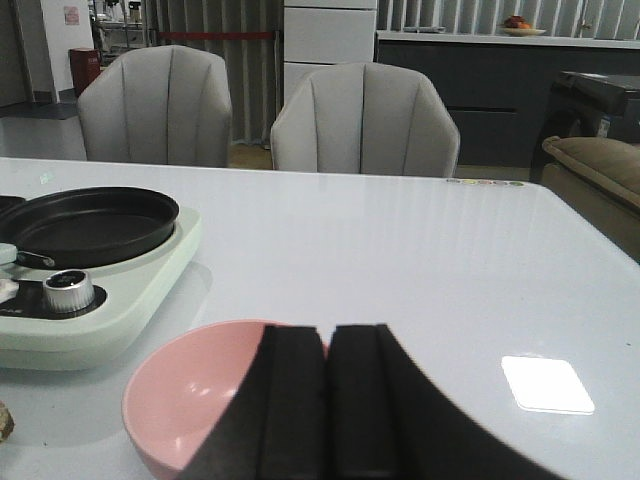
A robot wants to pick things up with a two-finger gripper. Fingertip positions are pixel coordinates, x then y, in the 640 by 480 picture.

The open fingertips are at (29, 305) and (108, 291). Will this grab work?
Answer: Yes

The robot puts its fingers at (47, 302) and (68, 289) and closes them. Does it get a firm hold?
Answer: No

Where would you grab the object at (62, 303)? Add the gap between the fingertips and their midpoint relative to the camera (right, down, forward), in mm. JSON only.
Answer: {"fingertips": [[27, 305], [109, 289]], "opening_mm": 55, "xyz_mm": [-187, 52, 376]}

